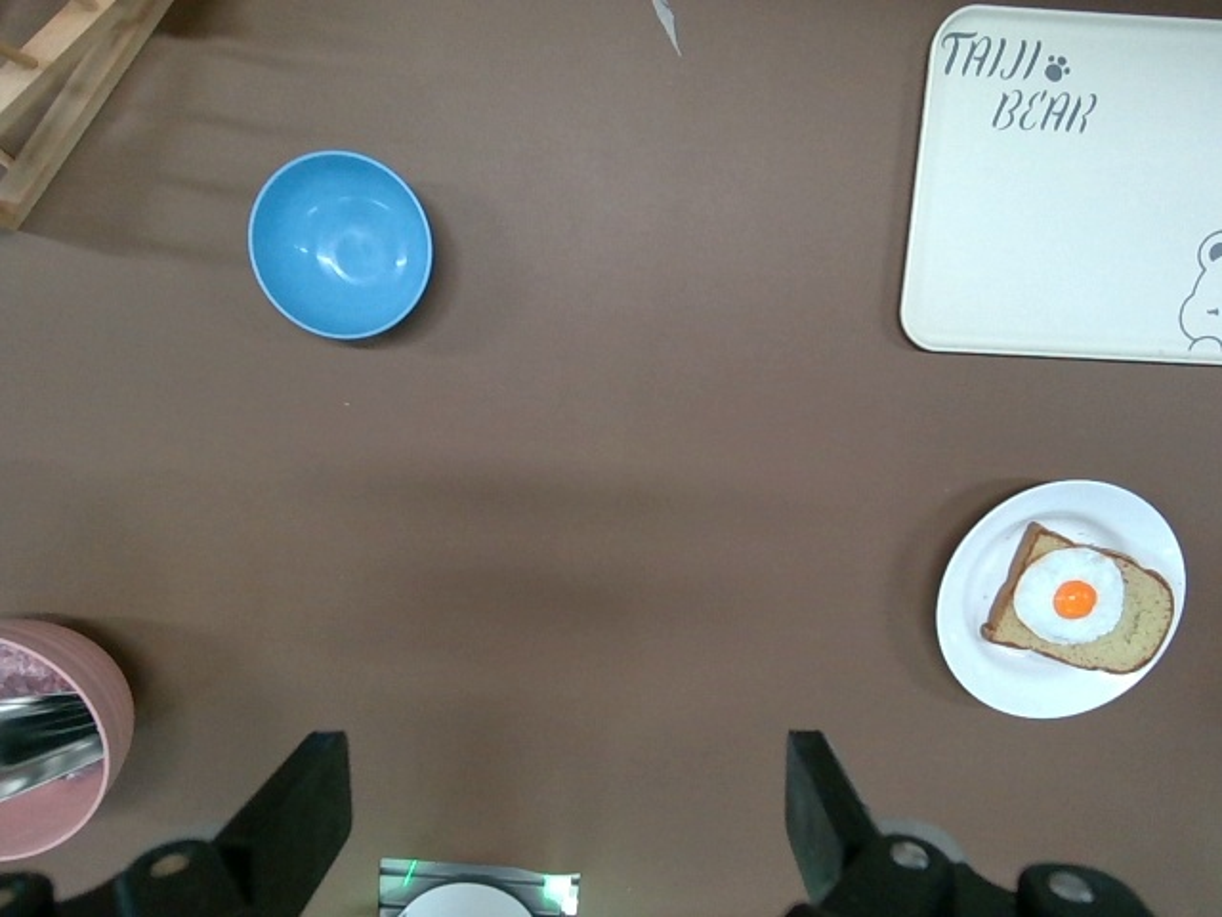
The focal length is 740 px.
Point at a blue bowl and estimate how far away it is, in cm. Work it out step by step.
Pixel: (340, 239)
Edge pixels: (340, 151), (340, 339)
Span in the image = 339 - 151 = 188 px
Real span ~ 13.7 cm
Depth = focal length * real span / span in the image = 740 * 13.7 / 188 = 53.9 cm
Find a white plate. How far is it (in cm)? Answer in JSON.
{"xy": [1020, 682], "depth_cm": 67.1}
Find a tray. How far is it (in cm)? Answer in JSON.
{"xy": [1066, 228], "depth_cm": 60.8}
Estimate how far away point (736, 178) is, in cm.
59.3
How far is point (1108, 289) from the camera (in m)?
0.62
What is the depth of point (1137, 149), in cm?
59.6
